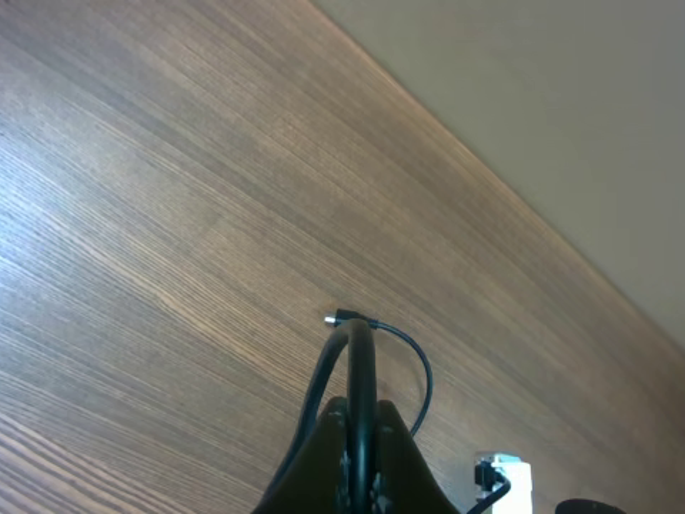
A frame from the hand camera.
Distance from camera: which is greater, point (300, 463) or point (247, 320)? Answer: point (247, 320)
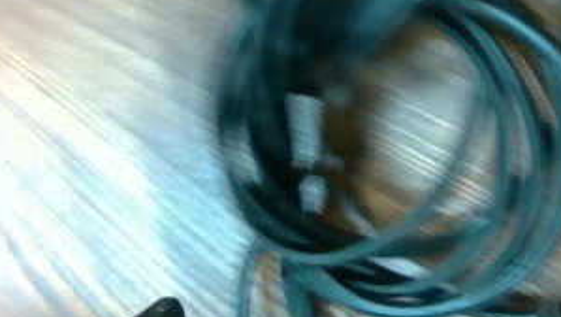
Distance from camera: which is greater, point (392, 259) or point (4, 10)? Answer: point (4, 10)
